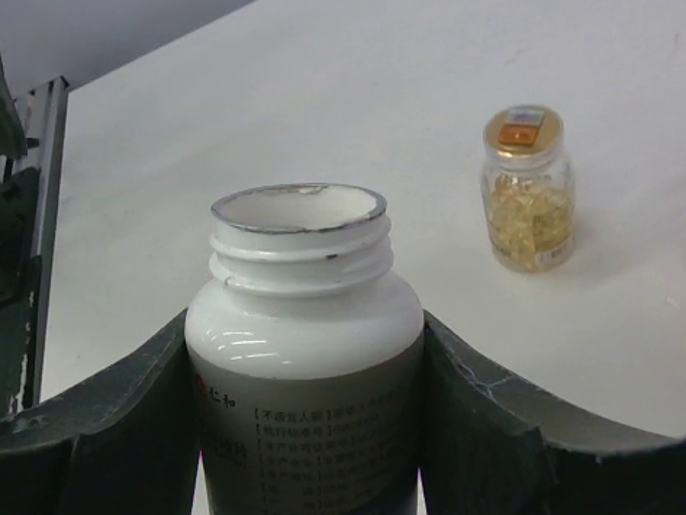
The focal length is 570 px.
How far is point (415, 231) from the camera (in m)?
0.39
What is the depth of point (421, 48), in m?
0.53
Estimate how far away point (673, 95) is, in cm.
39.2
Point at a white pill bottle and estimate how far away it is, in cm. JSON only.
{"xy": [306, 330], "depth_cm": 9.9}
